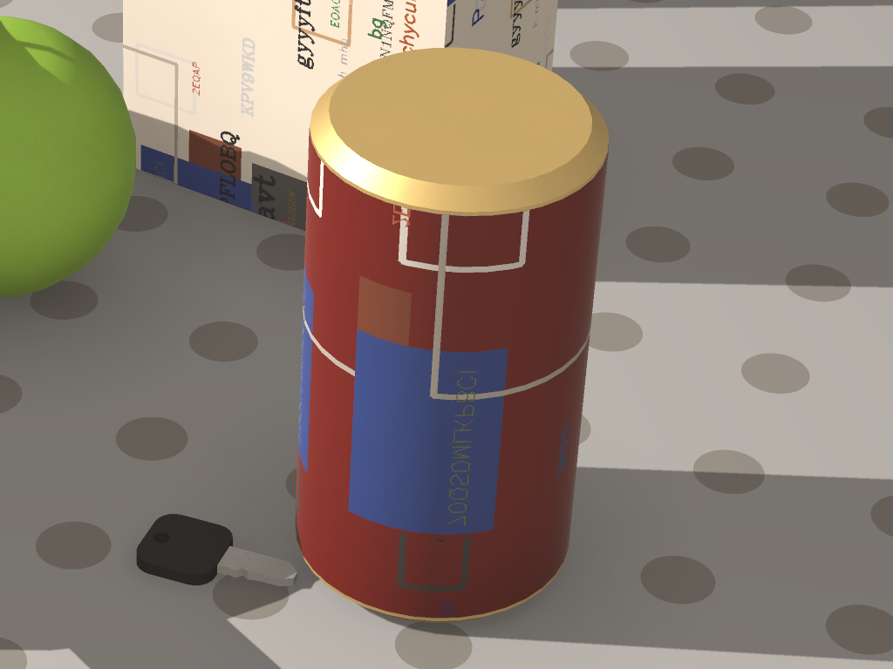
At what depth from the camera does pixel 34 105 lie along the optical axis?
0.796m

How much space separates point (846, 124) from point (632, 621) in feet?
0.794

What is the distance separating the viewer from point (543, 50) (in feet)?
2.869

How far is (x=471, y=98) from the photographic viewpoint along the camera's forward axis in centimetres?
69.7

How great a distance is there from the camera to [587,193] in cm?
68.3

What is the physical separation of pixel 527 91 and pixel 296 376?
14.3 cm

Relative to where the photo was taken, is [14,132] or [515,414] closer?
[515,414]

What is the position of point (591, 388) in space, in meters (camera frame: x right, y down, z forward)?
(0.038, 0.014, 0.818)

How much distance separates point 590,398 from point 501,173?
0.153 metres

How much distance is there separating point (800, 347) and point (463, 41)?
0.121m

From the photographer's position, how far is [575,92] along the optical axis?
70.2cm

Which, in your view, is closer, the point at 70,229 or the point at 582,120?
the point at 582,120

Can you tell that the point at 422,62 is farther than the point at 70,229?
No

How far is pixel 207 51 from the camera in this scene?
2.805ft

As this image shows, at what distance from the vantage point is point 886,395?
823mm

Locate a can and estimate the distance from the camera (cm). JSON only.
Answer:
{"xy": [446, 330], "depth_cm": 68.5}

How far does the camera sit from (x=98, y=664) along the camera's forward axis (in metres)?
0.721

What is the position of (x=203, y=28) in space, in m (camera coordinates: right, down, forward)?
(-0.066, -0.083, 0.851)
